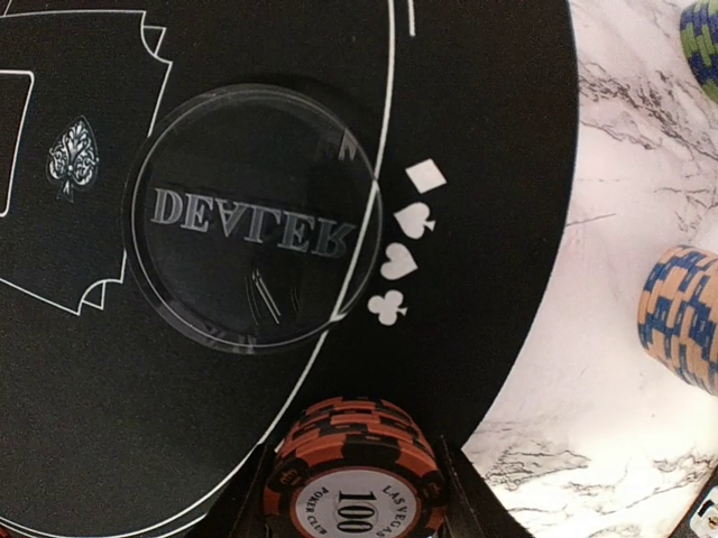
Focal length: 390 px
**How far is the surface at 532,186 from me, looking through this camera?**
The distance from the camera to the surface at 532,186 is 8.8 centimetres.

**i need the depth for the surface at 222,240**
The picture puts the surface at 222,240 at a depth of 8.3 centimetres.

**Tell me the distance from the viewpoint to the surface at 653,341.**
From the viewpoint of this photo, the surface at 653,341 is 9.1 centimetres away.

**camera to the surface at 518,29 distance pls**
The depth of the surface at 518,29 is 8.1 centimetres.

